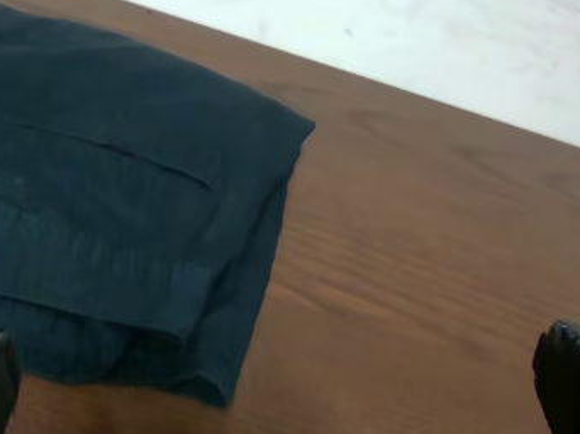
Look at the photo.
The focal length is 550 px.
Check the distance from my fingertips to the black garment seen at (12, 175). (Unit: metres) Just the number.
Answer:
0.221
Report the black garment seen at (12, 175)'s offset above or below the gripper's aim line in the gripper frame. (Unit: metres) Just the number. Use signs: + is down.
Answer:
0.055
